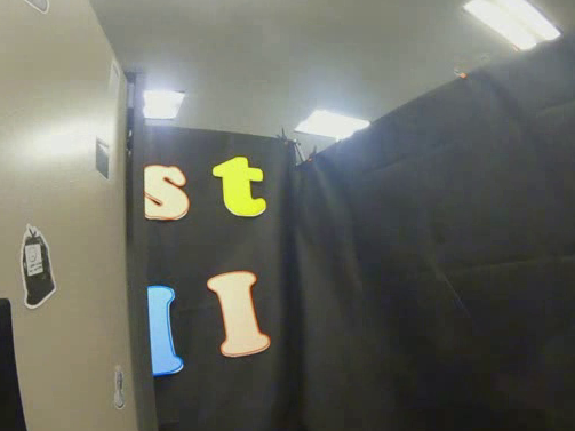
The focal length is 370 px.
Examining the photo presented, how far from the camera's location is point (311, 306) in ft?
3.559

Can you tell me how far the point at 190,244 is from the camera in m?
1.082

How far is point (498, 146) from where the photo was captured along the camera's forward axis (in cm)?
74.8

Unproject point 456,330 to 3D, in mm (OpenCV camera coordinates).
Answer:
(414, 278, 765)

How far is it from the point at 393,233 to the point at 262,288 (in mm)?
442

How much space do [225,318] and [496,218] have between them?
32.09 inches

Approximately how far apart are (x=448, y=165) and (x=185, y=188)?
77.9 cm

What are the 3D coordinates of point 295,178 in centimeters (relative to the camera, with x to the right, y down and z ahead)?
(3.1, -14.7, 127.9)

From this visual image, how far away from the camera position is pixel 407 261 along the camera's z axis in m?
0.926

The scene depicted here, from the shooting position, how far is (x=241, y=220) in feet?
3.812

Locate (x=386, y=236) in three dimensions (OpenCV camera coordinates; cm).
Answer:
(27.7, 5.4, 100.0)

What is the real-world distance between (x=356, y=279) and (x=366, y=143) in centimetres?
47.4

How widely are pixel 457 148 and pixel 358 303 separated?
22.55 inches

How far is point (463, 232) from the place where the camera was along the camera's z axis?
805 mm

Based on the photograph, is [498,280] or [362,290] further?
[362,290]

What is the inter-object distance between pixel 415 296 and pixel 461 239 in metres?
0.209

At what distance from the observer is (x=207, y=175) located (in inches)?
46.28

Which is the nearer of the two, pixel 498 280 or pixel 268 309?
pixel 498 280

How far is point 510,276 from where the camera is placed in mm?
685

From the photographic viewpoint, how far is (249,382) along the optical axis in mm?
1001
